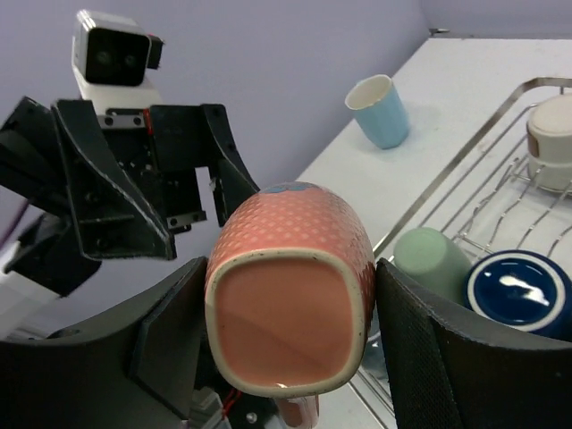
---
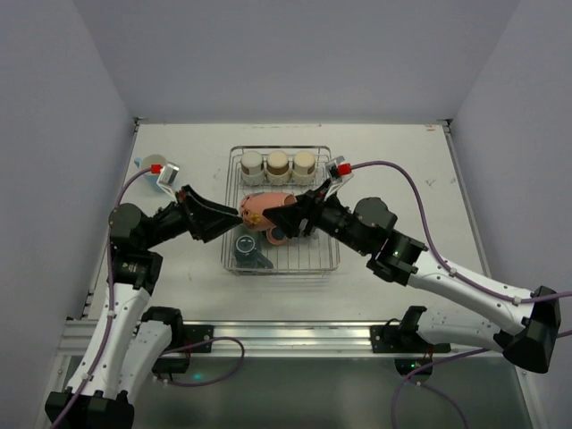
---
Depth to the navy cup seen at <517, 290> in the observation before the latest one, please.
289 mm.
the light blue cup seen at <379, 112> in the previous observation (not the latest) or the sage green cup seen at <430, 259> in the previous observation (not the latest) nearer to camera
The sage green cup.
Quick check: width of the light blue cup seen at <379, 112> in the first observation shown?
77 mm.
